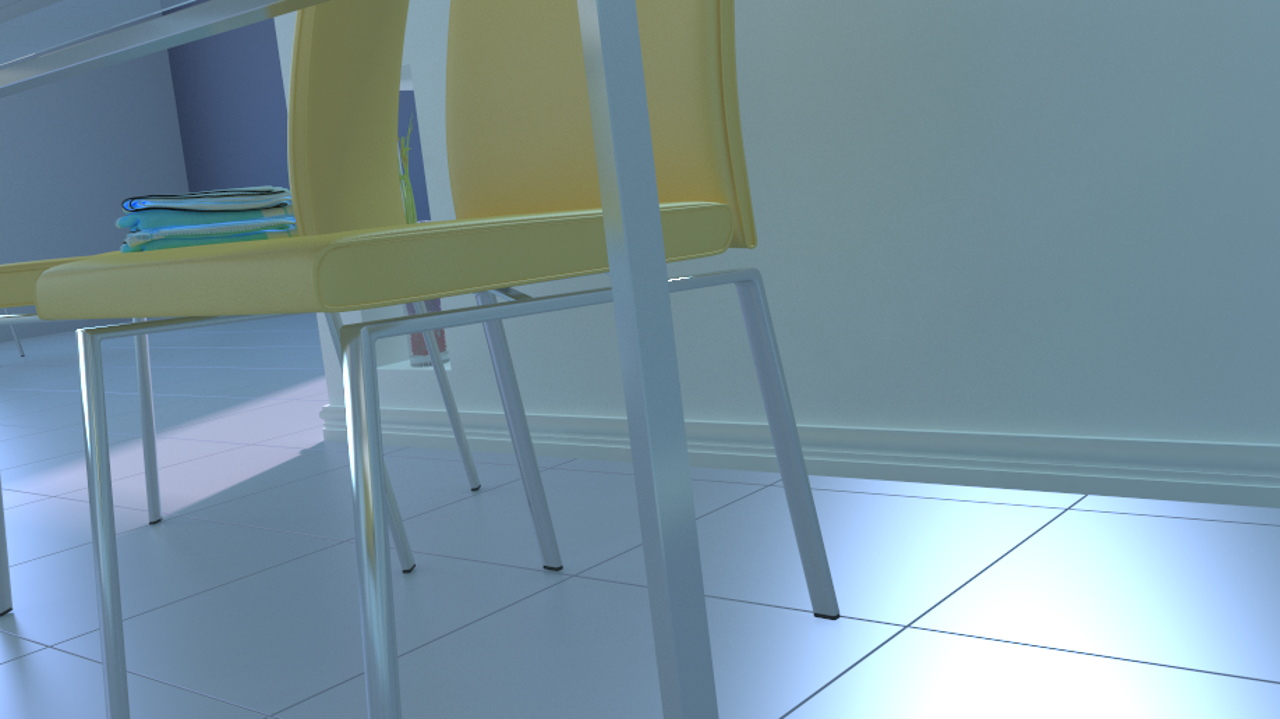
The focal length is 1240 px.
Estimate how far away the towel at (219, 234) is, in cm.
148.9
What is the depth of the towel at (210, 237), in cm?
149.5
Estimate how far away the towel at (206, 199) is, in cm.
148.6
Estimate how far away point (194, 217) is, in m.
1.476
